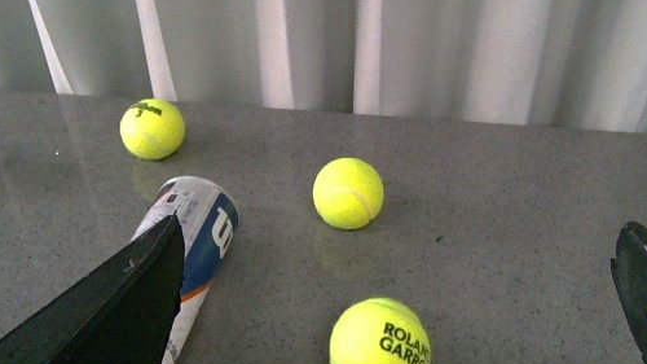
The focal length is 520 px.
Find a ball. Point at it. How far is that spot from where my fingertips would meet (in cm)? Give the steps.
Where the fingertips would meet: at (389, 233), depth ≈ 10.0 cm
Ball: at (381, 350), depth ≈ 31.1 cm
Ahead = object depth - fingertip depth = 31.1 - 10.0 = 21.1 cm
Right of the fingertips ≈ 1.2 cm
Down from the fingertips ≈ 11.8 cm
Distance = sqrt(ahead^2 + right^2 + down^2) = sqrt(21.1^2 + 1.2^2 + 11.8^2) = 24.2 cm
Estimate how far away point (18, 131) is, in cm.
63.1
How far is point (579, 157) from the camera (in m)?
0.618
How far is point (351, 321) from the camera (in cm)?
32.9
